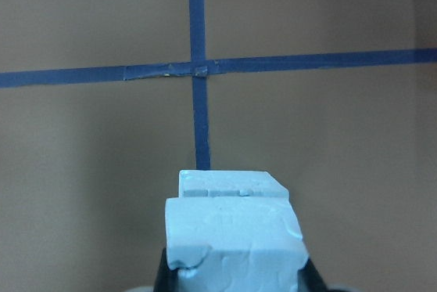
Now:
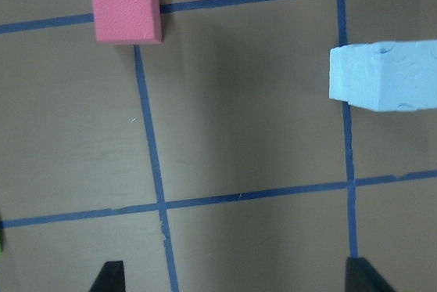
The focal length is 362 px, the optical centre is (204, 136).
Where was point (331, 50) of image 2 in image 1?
[181, 172]
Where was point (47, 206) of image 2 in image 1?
out of view
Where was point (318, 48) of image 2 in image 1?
[162, 166]
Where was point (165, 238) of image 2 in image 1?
out of view
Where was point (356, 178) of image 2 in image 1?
out of view
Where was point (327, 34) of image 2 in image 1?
[177, 144]
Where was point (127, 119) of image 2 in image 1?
out of view
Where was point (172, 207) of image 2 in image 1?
out of view
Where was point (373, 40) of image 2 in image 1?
[253, 157]
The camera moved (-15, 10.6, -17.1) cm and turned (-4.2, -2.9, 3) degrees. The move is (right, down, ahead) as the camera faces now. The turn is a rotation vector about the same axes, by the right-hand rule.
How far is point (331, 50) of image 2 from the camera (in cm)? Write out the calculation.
Same point in image 1: (181, 172)
Lens distortion: small
With the camera's turn undone = (181, 172) rotated by (4.2, 2.9, -3) degrees = (201, 146)
Shift in x = 201 - 331 = -130 px
Pixels from centre = 201 - 204 = -3 px
Depth = (focal length · move right - pixels from centre · move ahead) / shift = (362 · (-15) - (-3) · (-17.1)) / (-130) = (-5430 - 51.3) / (-130) = -5481.3 / (-130) = 42.2 cm
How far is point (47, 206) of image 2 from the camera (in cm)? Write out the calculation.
Same point in image 1: out of view, so can't triangulate
Estimated depth ≈ 45.9 cm
